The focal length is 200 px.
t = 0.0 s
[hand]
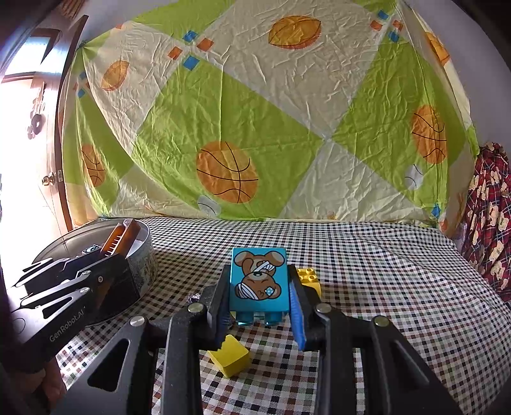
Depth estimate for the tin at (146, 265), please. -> 0.255 metres
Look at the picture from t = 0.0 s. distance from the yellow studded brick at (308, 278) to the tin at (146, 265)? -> 0.229 metres
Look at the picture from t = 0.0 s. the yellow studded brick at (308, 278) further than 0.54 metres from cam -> No
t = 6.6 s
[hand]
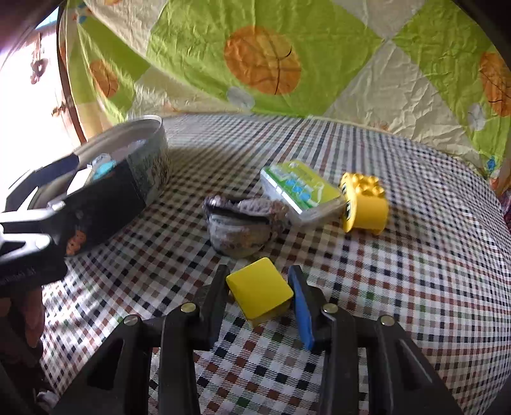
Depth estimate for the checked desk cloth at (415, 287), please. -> 0.118 metres
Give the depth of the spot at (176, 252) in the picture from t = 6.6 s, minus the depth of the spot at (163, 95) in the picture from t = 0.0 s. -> -0.239 metres
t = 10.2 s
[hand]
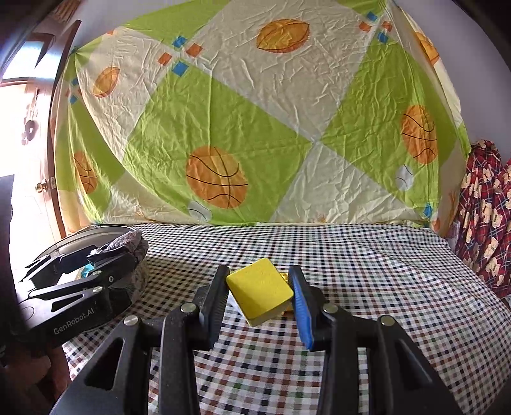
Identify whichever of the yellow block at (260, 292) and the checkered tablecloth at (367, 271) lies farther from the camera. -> The checkered tablecloth
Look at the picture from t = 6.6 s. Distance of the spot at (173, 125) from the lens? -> 0.404 metres
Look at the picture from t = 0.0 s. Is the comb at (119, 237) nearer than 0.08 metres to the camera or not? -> No
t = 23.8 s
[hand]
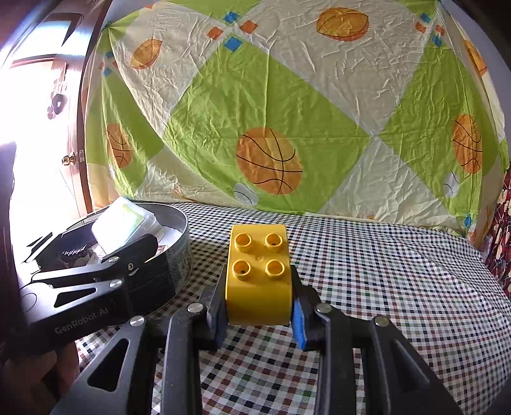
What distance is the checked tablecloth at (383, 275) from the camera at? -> 0.255 metres
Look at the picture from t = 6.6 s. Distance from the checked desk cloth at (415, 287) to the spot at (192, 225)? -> 0.210 metres
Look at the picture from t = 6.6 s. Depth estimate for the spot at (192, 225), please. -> 0.180 metres
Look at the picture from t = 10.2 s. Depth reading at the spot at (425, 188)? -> 0.378 metres
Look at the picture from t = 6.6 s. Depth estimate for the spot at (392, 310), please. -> 0.110 metres
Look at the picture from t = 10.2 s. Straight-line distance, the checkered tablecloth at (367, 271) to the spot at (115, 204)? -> 0.719 metres
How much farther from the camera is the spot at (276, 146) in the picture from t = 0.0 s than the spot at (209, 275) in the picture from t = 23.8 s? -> 0.158 metres
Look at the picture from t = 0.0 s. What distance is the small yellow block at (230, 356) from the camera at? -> 0.138 metres
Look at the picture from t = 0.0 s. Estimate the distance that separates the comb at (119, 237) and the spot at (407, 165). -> 0.579 metres
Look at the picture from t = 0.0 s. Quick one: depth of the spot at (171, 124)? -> 0.427 metres
